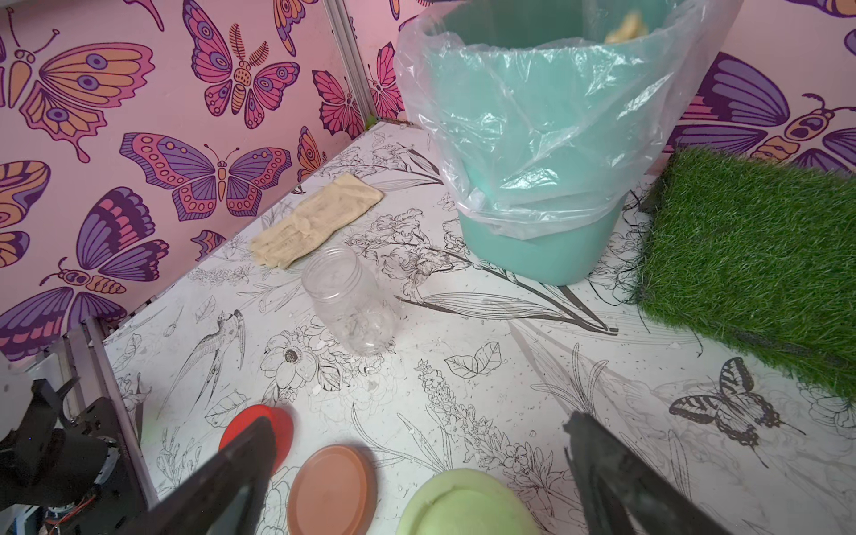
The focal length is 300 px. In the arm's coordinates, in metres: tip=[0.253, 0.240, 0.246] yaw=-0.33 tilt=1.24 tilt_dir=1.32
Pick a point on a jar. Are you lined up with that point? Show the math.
Jar: at (355, 310)
Where the gripper would land if lowered vertically: (463, 493)
Error right in the picture ≈ -0.104 m
Error up in the picture ≈ 0.153 m
Picture right, in the arm's axes = (cos(yaw), sin(yaw)) = (cos(-0.33), sin(-0.33)) = (0.946, -0.324)
Picture up, in the arm's axes = (-sin(yaw), cos(yaw)) = (0.324, 0.946)
Move = error right * picture right + error up * picture up = -0.104 * (0.946, -0.324) + 0.153 * (0.324, 0.946) = (-0.049, 0.178) m
Target = tip + move = (0.253, 0.240) + (-0.049, 0.178) = (0.204, 0.418) m
Length of the move = sqrt((-0.049)^2 + 0.178^2) = 0.185 m
Lined up (within 0.02 m)? 0.185 >= 0.02, so no
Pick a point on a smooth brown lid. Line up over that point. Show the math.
Smooth brown lid: at (334, 489)
Where the gripper would land if lowered vertically: (463, 493)
Error right in the picture ≈ -0.134 m
Error up in the picture ≈ 0.022 m
Picture right, in the arm's axes = (cos(yaw), sin(yaw)) = (cos(-0.33), sin(-0.33)) = (0.946, -0.324)
Picture up, in the arm's axes = (-sin(yaw), cos(yaw)) = (0.324, 0.946)
Move = error right * picture right + error up * picture up = -0.134 * (0.946, -0.324) + 0.022 * (0.324, 0.946) = (-0.120, 0.064) m
Target = tip + move = (0.253, 0.240) + (-0.120, 0.064) = (0.133, 0.304) m
Length of the move = sqrt((-0.120)^2 + 0.064^2) = 0.136 m
Lined up to begin with (within 0.02 m)? 0.136 >= 0.02, so no
